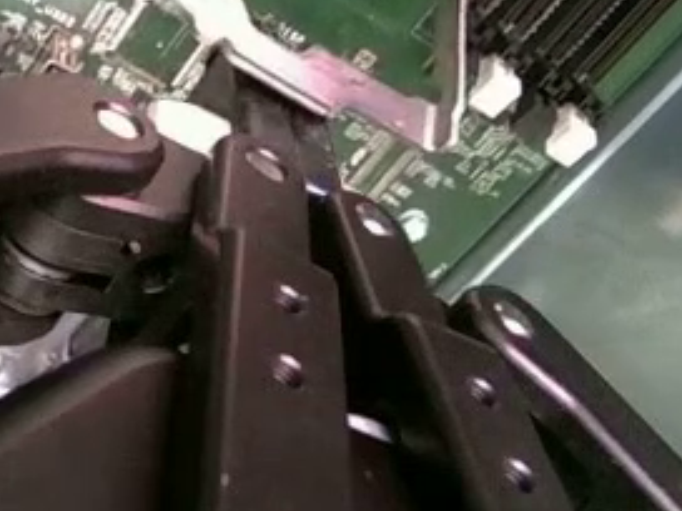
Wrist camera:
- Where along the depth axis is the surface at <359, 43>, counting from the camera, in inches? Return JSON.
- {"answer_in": 8.0}
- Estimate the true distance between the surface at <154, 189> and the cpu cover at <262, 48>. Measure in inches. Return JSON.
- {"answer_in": 1.8}
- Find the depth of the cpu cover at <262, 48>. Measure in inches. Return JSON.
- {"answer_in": 6.1}
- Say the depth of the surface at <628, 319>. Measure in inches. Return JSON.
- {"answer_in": 7.8}
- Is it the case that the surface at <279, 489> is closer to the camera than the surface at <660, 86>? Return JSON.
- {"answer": true}
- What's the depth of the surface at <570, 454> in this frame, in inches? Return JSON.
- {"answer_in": 4.5}
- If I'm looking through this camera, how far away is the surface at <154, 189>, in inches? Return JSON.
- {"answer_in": 4.6}
